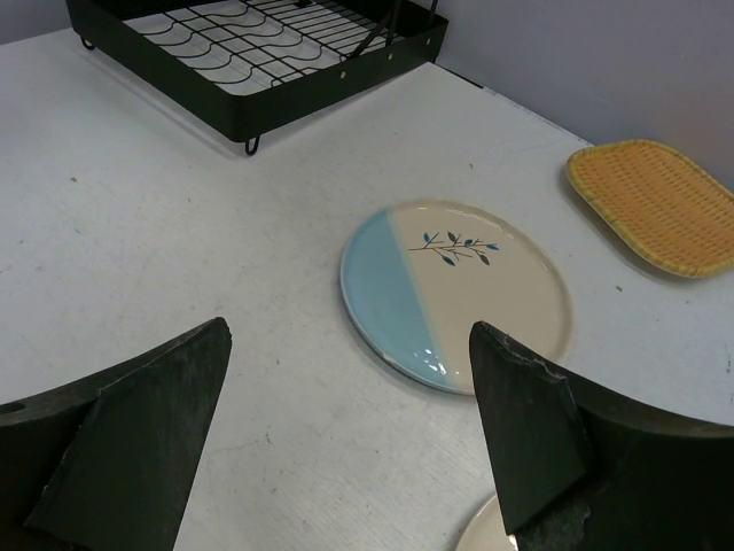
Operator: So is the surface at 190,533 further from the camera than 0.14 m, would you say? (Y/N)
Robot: Y
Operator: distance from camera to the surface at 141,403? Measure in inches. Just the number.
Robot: 3.6
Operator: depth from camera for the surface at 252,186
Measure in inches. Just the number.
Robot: 17.4
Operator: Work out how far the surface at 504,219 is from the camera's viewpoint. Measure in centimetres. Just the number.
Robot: 45.3
